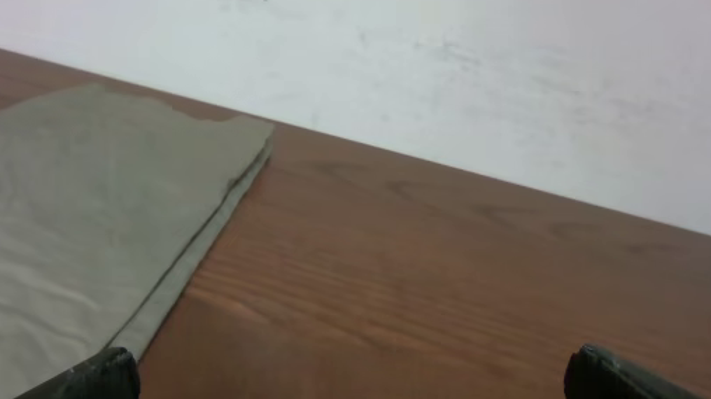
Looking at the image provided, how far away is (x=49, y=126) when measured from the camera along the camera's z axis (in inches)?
17.85

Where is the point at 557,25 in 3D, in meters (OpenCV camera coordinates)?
(0.238, -0.204, 0.536)

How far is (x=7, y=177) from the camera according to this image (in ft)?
1.226

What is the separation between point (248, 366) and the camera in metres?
0.279

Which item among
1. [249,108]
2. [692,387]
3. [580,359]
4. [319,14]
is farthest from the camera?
[249,108]

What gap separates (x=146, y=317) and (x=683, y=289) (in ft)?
1.792

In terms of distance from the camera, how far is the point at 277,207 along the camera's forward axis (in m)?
0.437

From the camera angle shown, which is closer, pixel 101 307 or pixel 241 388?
pixel 241 388

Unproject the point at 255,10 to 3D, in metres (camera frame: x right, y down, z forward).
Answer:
(-0.120, -0.226, 0.548)

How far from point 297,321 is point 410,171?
308 mm

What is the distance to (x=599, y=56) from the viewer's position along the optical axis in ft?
1.806

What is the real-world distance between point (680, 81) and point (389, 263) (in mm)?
450

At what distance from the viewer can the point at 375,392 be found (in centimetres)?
28.7

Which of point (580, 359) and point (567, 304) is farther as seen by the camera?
point (567, 304)

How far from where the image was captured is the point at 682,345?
1.351 feet

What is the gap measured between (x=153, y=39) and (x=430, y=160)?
39.1 cm

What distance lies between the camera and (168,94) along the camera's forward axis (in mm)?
599

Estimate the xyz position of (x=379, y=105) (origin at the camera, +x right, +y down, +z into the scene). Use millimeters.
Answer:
(32, -122, 597)

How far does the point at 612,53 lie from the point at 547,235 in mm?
236

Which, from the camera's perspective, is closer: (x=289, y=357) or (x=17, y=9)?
(x=289, y=357)

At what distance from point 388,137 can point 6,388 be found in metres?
0.483

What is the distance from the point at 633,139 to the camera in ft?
1.967

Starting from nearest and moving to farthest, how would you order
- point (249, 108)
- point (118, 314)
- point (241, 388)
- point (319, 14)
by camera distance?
point (241, 388)
point (118, 314)
point (319, 14)
point (249, 108)
